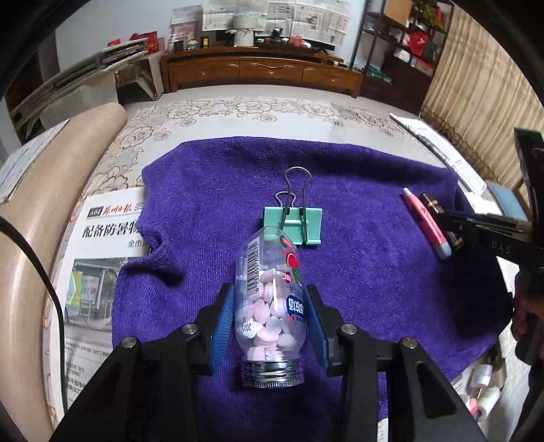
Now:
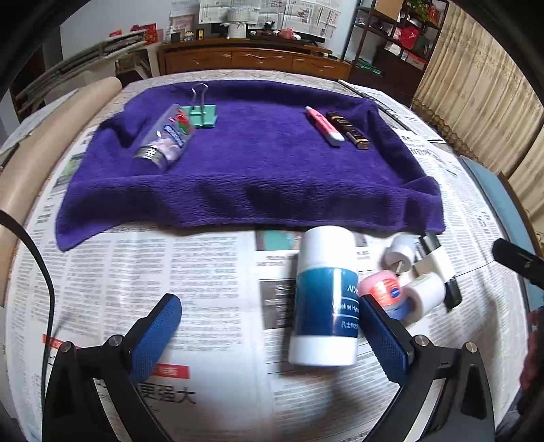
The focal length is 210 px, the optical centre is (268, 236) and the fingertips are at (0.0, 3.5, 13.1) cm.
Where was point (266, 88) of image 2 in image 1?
[364, 161]
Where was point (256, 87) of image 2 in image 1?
[352, 159]
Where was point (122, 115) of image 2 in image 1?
[165, 249]
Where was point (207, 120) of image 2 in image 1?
[312, 235]
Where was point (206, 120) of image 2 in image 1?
[310, 236]
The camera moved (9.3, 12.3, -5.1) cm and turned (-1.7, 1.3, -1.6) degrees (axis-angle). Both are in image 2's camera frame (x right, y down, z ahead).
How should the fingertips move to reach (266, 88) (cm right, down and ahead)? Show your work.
Match in image 1: (364, 161)
Lens distortion: too large to triangulate
Estimated depth ≈ 23.2 cm
Right of the camera ≈ -0.3 cm
Down from the camera ≈ -20.0 cm
From the fingertips = (right, down, depth) − fingertips = (-0.3, -20.0, 23.2) − (0.0, 3.5, 13.1) = (-0.3, -23.5, 10.1) cm
Between the fingers? no
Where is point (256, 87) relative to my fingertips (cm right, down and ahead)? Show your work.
Match in image 1: (352, 159)
Lens distortion: too large to triangulate
Estimated depth ≈ 23.0 cm
Right of the camera ≈ -1.6 cm
Down from the camera ≈ -20.0 cm
From the fingertips = (right, down, depth) − fingertips = (-1.6, -20.0, 23.0) − (0.0, 3.5, 13.1) = (-1.6, -23.5, 9.9) cm
Between the fingers? no
